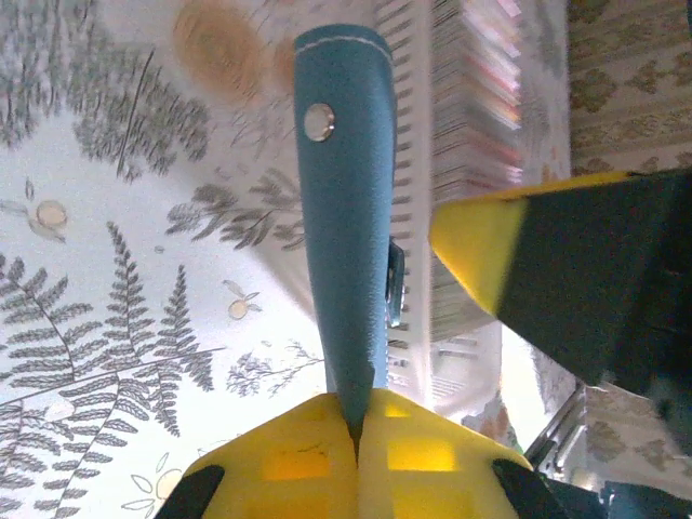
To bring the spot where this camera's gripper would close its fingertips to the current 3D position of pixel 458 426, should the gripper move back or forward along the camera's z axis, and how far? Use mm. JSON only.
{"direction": "back", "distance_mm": 20}

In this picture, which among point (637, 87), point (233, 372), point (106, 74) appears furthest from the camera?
point (637, 87)

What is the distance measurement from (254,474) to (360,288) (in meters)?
0.04

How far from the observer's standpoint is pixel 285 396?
192mm

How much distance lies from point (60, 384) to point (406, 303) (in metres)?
0.15

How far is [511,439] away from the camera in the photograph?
42.3 centimetres

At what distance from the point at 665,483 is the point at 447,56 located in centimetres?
73.1

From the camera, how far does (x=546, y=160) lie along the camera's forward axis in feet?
1.75

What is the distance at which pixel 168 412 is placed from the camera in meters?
0.15

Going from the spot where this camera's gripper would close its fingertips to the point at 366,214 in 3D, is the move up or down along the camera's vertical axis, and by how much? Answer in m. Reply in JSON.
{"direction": "up", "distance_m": 0.043}

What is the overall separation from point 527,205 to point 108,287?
0.426 feet

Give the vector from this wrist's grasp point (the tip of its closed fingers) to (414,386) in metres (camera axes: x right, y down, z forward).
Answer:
(0.031, 0.030, 0.122)

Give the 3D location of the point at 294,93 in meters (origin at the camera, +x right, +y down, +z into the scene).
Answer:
(-0.010, -0.030, 0.075)

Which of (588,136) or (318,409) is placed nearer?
(318,409)

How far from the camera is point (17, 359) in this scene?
0.12 metres

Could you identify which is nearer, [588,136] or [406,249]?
[406,249]

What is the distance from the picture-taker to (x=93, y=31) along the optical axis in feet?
0.43

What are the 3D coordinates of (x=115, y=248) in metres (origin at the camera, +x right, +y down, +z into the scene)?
(-0.076, -0.004, 0.136)

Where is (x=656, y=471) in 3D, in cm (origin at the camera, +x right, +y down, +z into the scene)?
(46.2, 31.8, 62.7)

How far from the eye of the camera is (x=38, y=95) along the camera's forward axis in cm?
12.0

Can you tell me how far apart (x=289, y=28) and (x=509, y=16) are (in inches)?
6.03

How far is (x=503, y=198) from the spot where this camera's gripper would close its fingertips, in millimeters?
73

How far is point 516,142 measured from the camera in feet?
0.88

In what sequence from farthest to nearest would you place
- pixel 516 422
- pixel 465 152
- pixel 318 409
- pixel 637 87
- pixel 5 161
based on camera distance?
pixel 637 87
pixel 516 422
pixel 465 152
pixel 5 161
pixel 318 409

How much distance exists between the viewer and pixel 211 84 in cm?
16.4

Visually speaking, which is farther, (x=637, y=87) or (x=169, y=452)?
(x=637, y=87)

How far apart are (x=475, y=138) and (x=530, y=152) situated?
29.9 centimetres
